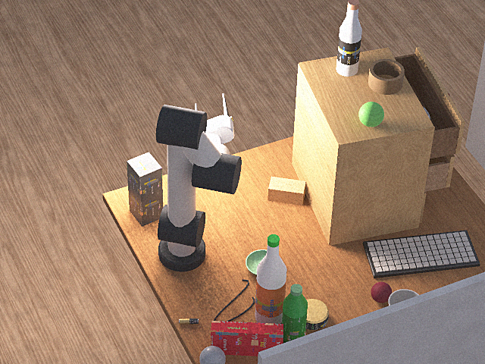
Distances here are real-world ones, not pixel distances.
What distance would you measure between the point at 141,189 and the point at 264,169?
445mm

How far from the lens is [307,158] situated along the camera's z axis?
3.832 metres

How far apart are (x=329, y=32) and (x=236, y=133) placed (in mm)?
781

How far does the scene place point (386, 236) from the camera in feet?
12.481

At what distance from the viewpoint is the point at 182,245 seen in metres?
3.656

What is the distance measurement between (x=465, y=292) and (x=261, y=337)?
23.82 inches

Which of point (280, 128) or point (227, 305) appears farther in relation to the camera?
point (280, 128)

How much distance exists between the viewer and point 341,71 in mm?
3703

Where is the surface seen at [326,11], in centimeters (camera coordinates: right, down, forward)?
(37.8, -76.1, 604.5)

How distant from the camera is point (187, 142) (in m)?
3.384

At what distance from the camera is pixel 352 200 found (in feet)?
12.052

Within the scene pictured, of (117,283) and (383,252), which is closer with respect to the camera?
(383,252)

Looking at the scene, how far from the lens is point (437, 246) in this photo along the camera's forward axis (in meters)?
3.760

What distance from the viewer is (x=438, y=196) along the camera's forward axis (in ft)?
12.872

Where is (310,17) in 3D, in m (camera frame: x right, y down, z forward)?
(0.302, -0.733, 6.014)

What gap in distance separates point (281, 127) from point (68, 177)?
0.890m

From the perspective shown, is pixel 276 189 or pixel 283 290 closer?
pixel 283 290
